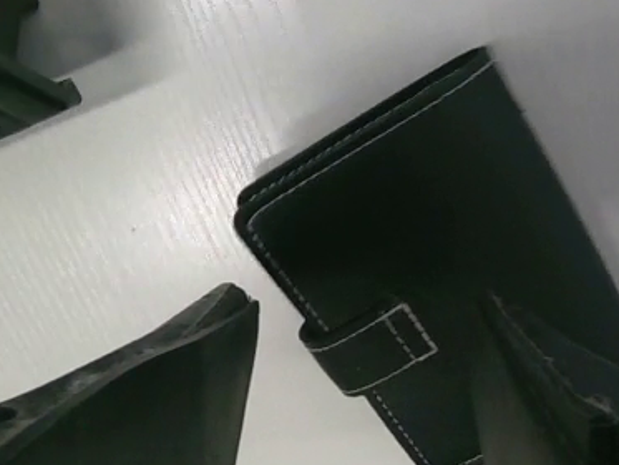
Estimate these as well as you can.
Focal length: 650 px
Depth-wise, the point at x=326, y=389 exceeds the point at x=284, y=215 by 53 mm.
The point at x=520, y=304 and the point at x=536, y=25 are 75 mm apart.
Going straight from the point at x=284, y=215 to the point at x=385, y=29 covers 55 mm.
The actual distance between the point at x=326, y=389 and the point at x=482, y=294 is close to 72 mm.
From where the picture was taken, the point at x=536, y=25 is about 161 mm away.
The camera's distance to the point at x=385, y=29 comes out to 168 mm.
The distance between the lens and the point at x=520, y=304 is 176 mm.
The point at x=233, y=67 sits 178 mm from the camera.
